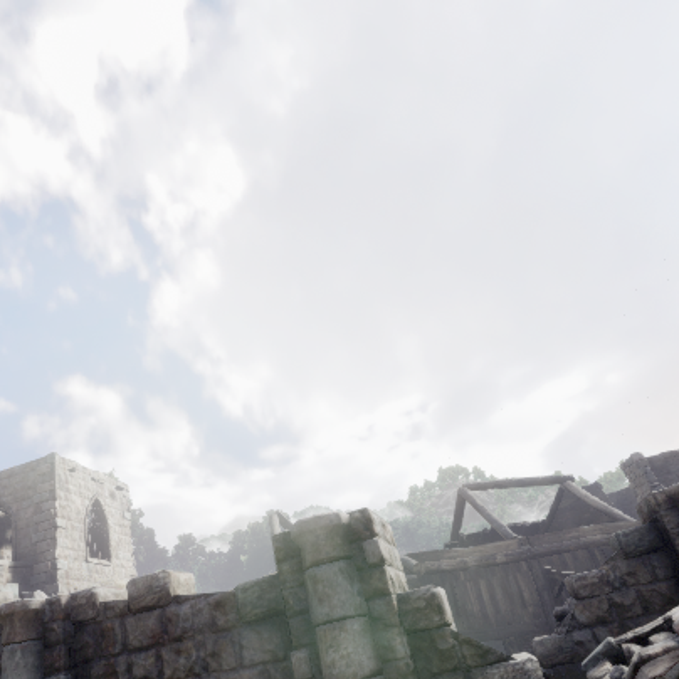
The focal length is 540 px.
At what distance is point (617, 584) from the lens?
984 centimetres

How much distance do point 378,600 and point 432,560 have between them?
15.4m

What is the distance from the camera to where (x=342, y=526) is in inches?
242

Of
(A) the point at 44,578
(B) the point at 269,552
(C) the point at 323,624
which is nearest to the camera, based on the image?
(C) the point at 323,624

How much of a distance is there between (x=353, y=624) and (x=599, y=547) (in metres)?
18.6

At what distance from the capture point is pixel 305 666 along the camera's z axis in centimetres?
564

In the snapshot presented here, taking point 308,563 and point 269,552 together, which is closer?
point 308,563

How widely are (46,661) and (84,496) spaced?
1809cm

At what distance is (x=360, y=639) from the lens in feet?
18.1

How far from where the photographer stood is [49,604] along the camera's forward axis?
6.81 meters

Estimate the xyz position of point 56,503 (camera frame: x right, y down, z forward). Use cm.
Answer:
(-1190, 697, 2042)

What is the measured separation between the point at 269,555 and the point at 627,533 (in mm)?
56930

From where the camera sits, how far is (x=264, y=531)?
203 feet

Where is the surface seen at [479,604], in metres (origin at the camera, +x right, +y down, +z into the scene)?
(5.03, 9.82, 19.29)

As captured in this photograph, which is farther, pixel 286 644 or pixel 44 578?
pixel 44 578

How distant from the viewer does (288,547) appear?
6364 millimetres

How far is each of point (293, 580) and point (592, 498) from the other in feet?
71.8

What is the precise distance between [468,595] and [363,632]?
15.8m

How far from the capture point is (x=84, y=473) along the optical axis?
76.3ft

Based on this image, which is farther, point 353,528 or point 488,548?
point 488,548

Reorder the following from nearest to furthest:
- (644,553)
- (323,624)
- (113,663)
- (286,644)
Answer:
(323,624)
(286,644)
(113,663)
(644,553)

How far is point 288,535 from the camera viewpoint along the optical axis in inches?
253

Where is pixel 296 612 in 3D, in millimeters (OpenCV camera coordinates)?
(-516, 3280, 5974)
